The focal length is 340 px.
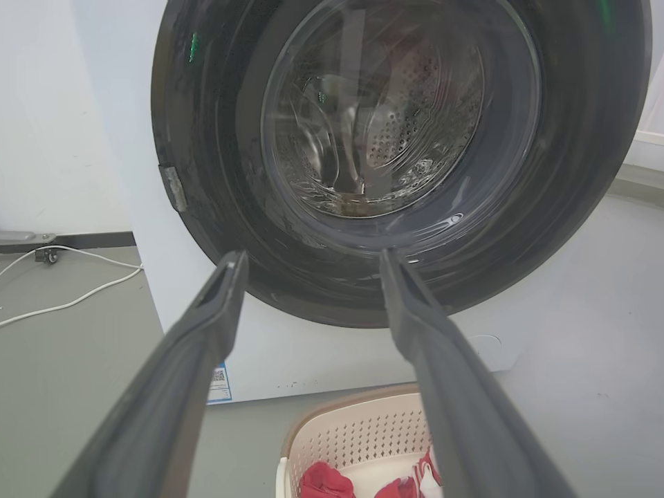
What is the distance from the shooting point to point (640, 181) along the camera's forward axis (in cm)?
134.3

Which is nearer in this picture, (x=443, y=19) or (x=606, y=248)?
(x=443, y=19)

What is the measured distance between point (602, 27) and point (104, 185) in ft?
3.689

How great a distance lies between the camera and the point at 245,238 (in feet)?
1.269

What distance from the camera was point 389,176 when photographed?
45.5 cm

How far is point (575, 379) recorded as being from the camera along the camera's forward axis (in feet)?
2.270

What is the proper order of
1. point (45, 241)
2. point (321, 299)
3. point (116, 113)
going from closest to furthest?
point (116, 113), point (321, 299), point (45, 241)

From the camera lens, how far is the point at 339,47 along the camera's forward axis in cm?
34.6

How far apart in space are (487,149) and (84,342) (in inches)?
34.84

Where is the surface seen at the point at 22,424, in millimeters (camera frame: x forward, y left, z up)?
(577, 560, -319)

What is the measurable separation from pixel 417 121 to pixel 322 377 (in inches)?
17.33

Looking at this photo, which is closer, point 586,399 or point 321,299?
point 321,299

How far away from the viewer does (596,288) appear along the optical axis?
929 mm

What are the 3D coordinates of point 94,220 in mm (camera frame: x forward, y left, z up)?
(1007, 731, 88)

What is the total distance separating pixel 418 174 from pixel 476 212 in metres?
0.090

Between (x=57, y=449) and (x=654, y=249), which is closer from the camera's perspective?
(x=57, y=449)

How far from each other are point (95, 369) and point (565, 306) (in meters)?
1.108

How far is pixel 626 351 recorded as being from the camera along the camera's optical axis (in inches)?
29.58

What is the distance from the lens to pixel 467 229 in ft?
1.465

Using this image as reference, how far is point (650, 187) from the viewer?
132.5 cm

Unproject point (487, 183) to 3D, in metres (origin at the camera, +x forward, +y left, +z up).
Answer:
(0.430, -0.198, 0.083)

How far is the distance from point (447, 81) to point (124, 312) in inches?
33.60

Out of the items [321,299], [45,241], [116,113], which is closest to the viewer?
[116,113]
